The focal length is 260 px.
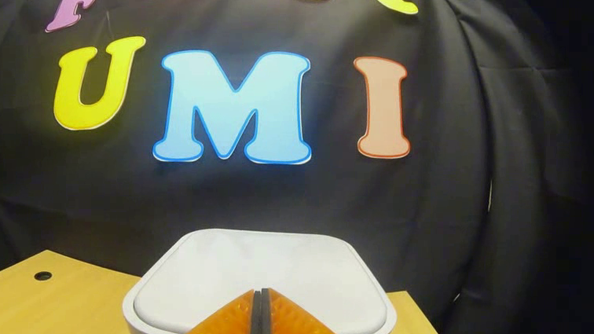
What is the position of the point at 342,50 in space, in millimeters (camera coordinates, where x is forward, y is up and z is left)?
(553, 324, -122)

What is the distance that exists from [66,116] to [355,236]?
2.717 feet

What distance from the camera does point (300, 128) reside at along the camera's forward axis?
0.534 metres

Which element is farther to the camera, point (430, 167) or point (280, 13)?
point (430, 167)

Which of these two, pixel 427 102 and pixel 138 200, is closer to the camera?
pixel 138 200

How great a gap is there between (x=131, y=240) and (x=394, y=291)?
737mm

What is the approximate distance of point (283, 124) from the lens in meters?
0.525

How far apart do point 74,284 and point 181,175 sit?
40.7 centimetres

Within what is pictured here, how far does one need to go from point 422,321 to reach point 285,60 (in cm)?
76.5

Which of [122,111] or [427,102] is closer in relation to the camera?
[122,111]

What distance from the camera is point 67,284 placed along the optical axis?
1.051ft

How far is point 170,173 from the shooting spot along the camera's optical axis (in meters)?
0.498

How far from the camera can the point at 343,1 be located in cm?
55.4

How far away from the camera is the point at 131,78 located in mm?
472

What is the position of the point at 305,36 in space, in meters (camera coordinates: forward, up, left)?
(0.537, 0.360, -0.031)

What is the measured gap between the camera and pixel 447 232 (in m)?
0.628

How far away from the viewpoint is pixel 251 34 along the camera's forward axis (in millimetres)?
517

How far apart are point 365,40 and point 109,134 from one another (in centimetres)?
69.0

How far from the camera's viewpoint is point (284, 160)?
531 mm

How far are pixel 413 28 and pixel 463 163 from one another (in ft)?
1.542

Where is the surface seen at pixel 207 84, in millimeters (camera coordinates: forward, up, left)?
(495, 208, 189)
